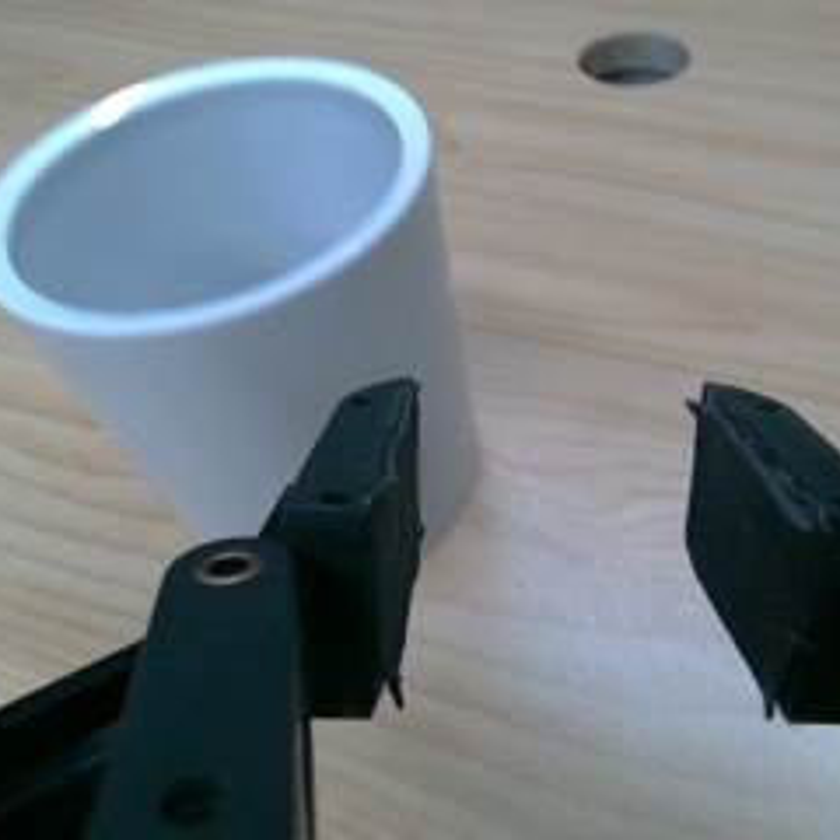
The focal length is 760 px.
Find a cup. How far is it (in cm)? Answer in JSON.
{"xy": [236, 264], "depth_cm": 19.0}
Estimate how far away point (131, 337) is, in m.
0.122
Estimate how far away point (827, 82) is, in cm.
31.2
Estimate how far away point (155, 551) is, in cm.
20.2
